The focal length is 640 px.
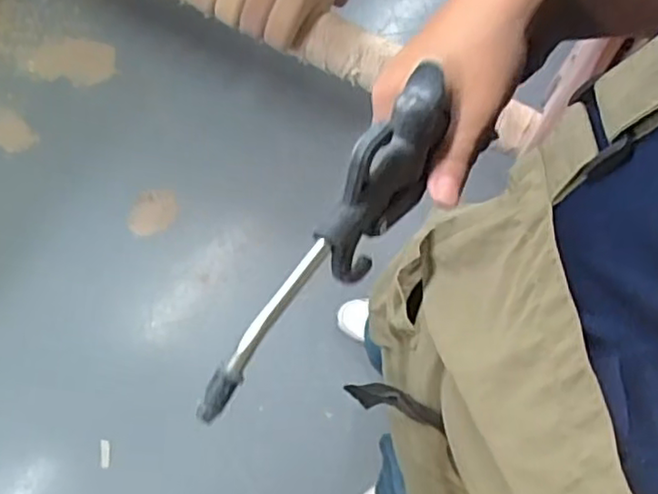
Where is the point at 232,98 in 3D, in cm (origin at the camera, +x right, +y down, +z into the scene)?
(-20.8, -31.9, 138.4)

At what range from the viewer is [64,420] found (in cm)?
125.5

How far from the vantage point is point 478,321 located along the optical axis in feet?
0.872

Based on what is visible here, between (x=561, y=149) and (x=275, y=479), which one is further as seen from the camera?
(x=275, y=479)

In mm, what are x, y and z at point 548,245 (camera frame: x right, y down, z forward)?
(79, 0, 231)

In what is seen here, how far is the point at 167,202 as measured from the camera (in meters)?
1.305

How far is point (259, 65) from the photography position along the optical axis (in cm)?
139.2

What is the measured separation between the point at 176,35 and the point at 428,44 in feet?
3.950

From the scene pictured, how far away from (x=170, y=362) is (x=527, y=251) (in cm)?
114.8

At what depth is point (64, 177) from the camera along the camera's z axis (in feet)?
4.421

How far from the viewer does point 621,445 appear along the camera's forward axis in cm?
19.5

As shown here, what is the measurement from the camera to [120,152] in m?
1.358

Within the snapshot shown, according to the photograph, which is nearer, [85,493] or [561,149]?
[561,149]

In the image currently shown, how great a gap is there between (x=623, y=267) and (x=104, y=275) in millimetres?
1247

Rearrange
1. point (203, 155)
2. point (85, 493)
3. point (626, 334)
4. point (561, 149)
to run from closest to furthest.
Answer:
point (626, 334) → point (561, 149) → point (85, 493) → point (203, 155)

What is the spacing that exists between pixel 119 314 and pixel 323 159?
52.7cm

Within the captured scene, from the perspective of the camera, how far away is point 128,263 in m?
1.314

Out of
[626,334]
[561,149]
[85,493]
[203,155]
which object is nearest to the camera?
[626,334]

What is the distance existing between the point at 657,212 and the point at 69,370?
4.184 feet

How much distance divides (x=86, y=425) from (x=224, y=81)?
75.7 centimetres

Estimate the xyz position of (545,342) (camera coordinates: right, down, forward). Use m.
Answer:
(0.075, 0.033, 0.223)

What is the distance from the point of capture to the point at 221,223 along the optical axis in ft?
4.313

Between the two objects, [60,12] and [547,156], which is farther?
[60,12]
